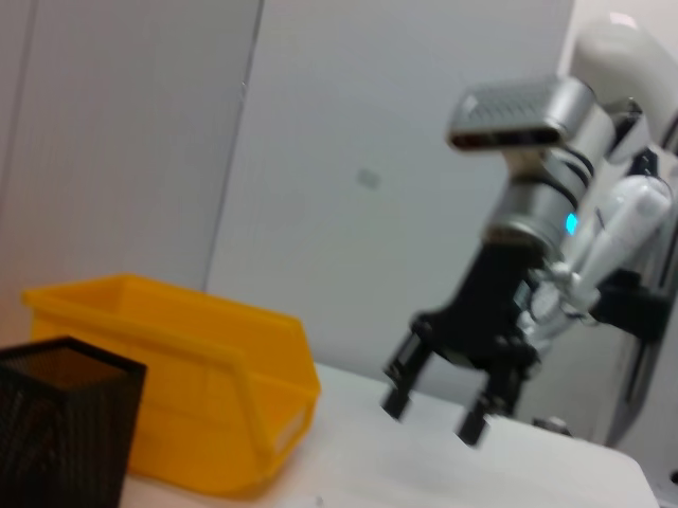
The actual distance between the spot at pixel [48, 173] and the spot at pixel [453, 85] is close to 51 cm.
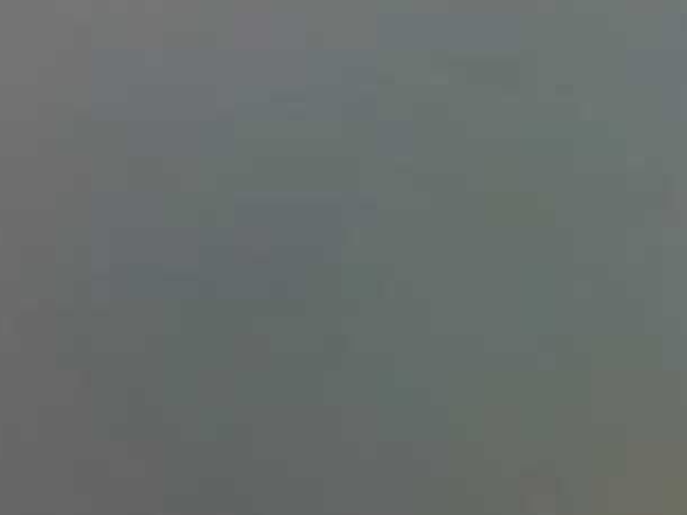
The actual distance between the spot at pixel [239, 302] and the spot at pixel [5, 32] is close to 7 cm.
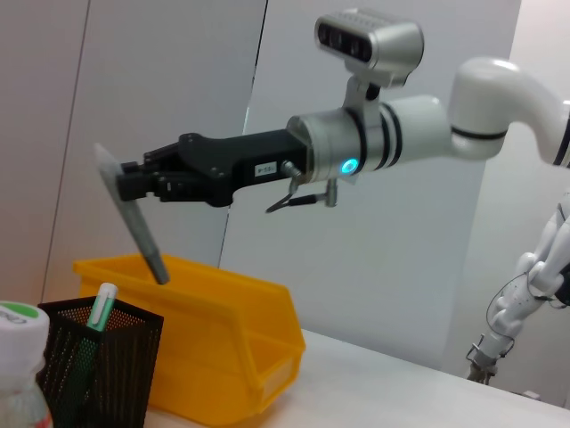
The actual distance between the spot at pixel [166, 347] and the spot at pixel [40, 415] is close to 32 cm.
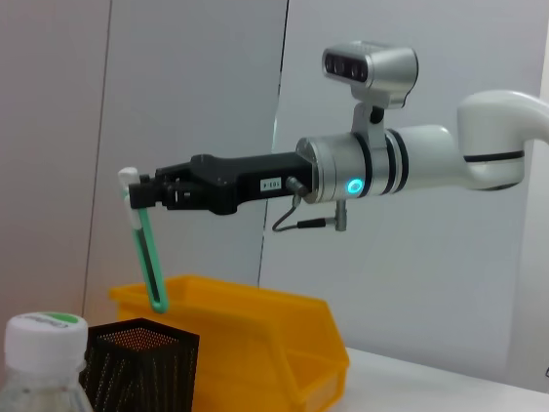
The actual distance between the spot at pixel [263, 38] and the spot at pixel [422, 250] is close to 41 cm.
